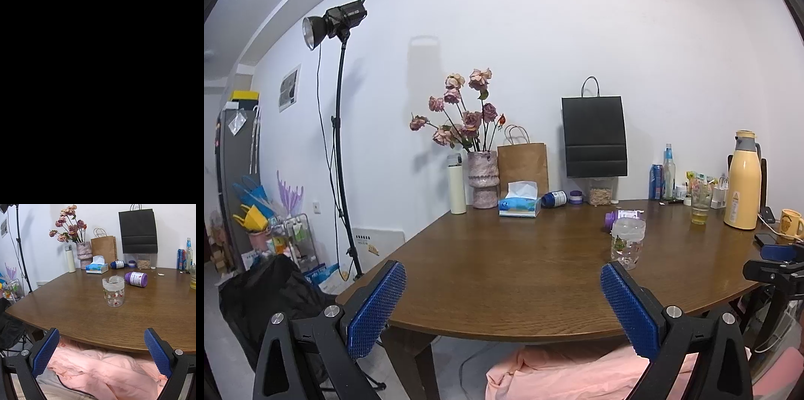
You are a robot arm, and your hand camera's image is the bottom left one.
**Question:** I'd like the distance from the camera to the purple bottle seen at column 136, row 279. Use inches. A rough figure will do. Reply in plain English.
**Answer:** The estimated depth of the purple bottle seen at column 136, row 279 from the camera is 19 in.

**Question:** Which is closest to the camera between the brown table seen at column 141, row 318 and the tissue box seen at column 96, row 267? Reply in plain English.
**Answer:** For the brown table seen at column 141, row 318 versus the tissue box seen at column 96, row 267, closer to the camera is the brown table.

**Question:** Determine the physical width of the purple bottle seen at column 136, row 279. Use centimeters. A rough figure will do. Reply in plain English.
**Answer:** The purple bottle seen at column 136, row 279 is roughly 6 cm across.

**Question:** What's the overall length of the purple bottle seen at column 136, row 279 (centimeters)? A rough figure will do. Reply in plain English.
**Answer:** The longest visible dimension of the purple bottle seen at column 136, row 279 is 11 cm.

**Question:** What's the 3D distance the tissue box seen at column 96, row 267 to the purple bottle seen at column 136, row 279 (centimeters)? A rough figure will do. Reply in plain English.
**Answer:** From the tissue box seen at column 96, row 267 to the purple bottle seen at column 136, row 279 it is 36 cm.

